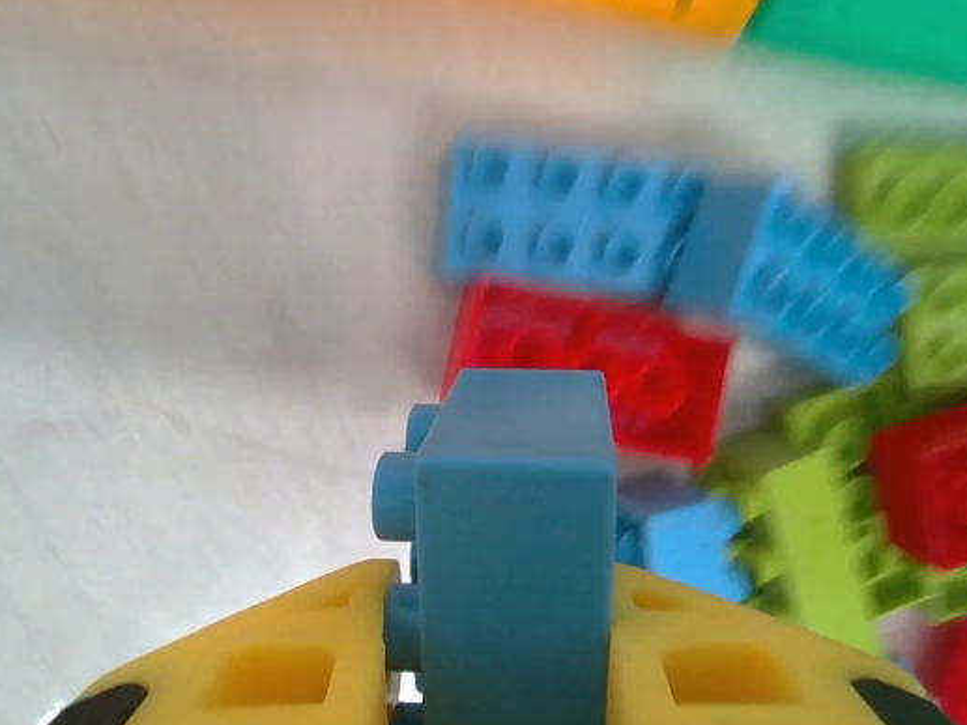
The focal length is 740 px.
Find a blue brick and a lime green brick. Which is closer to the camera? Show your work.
Blue brick: at (511, 488), depth ≈ 6.5 cm
Lime green brick: at (932, 199), depth ≈ 20.2 cm
Compare the depths: 6.5 < 20.2
Closer: blue brick
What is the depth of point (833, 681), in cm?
6.2
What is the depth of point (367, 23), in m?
0.178
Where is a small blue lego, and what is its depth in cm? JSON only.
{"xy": [678, 529], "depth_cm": 16.4}
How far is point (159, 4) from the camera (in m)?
0.167
